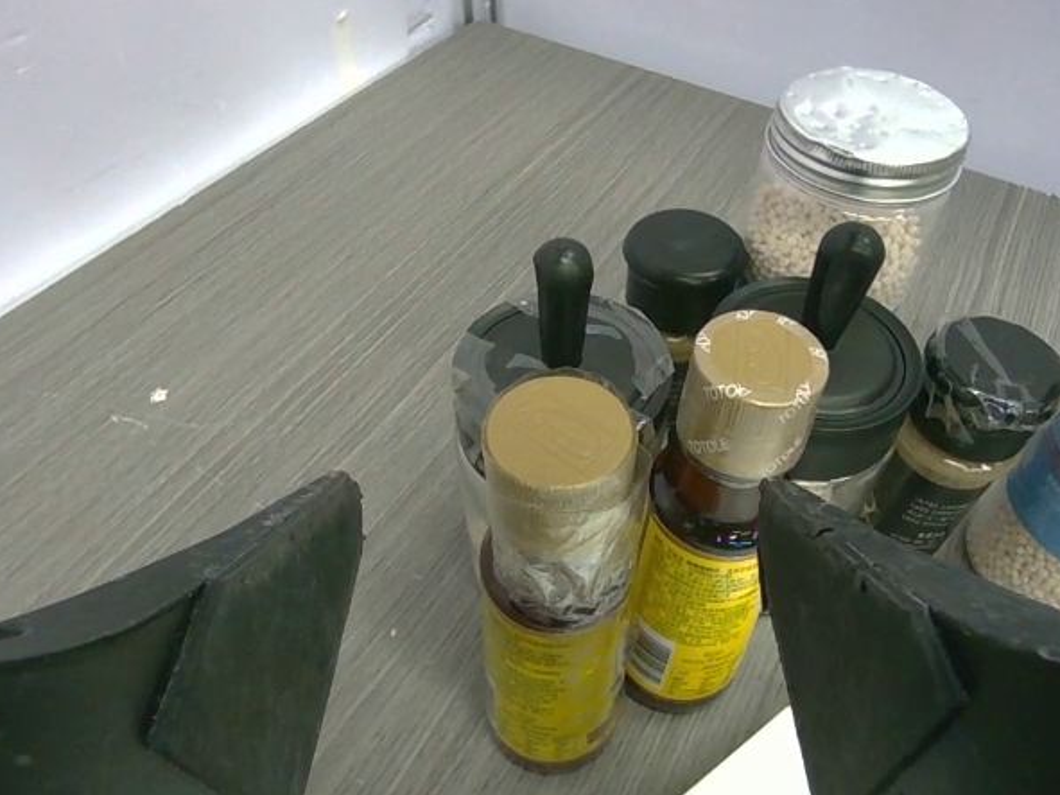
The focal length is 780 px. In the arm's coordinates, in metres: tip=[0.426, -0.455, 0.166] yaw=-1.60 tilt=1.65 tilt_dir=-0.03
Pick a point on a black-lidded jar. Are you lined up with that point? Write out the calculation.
Black-lidded jar: pixel (998, 377)
Spot straight below the gripper: (558, 494)
Offset right in the image ≈ 0.124 m
Offset up in the image ≈ 0.067 m
Image right, in the arm's axes = (cos(yaw), sin(yaw)) = (cos(-1.60), sin(-1.60)) = (-0.029, -1.000)
Image up, in the arm's axes = (-sin(yaw), cos(yaw)) = (1.000, -0.029)
Move = offset right × image right + offset up × image up = 0.124 × (-0.029, -1.000) + 0.067 × (1.000, -0.029) = (0.063, -0.126) m
Goal = tip + move = (0.426, -0.455) + (0.063, -0.126) = (0.489, -0.581) m
Distance to move = √(0.063² + (-0.126)²) = 0.141 m
Lined up (within 0.02 m)? 0.141 ≥ 0.02, so no
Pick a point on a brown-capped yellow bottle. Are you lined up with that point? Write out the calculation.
Brown-capped yellow bottle: pixel (754, 386)
Spot straight below the gripper: (558, 494)
Offset right in the image ≈ 0.038 m
Offset up in the image ≈ 0.018 m
Image right, in the arm's axes = (cos(yaw), sin(yaw)) = (cos(-1.60), sin(-1.60)) = (-0.029, -1.000)
Image up, in the arm's axes = (-sin(yaw), cos(yaw)) = (1.000, -0.029)
Move = offset right × image right + offset up × image up = 0.038 × (-0.029, -1.000) + 0.018 × (1.000, -0.029) = (0.017, -0.039) m
Goal = tip + move = (0.426, -0.455) + (0.017, -0.039) = (0.443, -0.494) m
Distance to move = √(0.017² + (-0.039)²) = 0.043 m
Lined up (within 0.02 m)? 0.043 ≥ 0.02, so no
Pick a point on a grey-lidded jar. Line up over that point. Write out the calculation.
Grey-lidded jar: pixel (865, 144)
Spot straight below the gripper: (558, 494)
Offset right in the image ≈ 0.087 m
Offset up in the image ≈ 0.115 m
Image right, in the arm's axes = (cos(yaw), sin(yaw)) = (cos(-1.60), sin(-1.60)) = (-0.029, -1.000)
Image up, in the arm's axes = (-sin(yaw), cos(yaw)) = (1.000, -0.029)
Move = offset right × image right + offset up × image up = 0.087 × (-0.029, -1.000) + 0.115 × (1.000, -0.029) = (0.112, -0.090) m
Goal = tip + move = (0.426, -0.455) + (0.112, -0.090) = (0.538, -0.545) m
Distance to move = √(0.112² + (-0.090)²) = 0.144 m
Lined up to begin with (within 0.02 m)? 0.144 ≥ 0.02, so no
